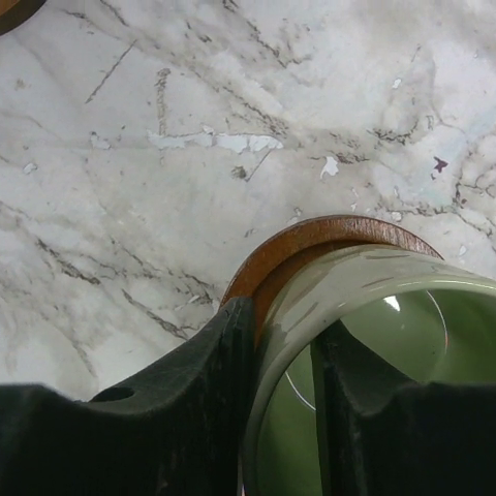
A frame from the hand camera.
1. Answer right or left: which side of the gripper is the brown coaster @ <322, 235> on in the image?
right
2. Which way, left or right, should the brown coaster @ <322, 235> be dragged across the image to reach the pale green mug @ <460, 330>?
right
3. The brown coaster @ <322, 235> is the goal: which vertical direction on screen gets the pale green mug @ <460, 330> there?
up
4. If the camera-carrying gripper advances 2 centimeters, do the fingertips travel past the point even with the brown coaster @ <322, 235>? (yes/no)
no
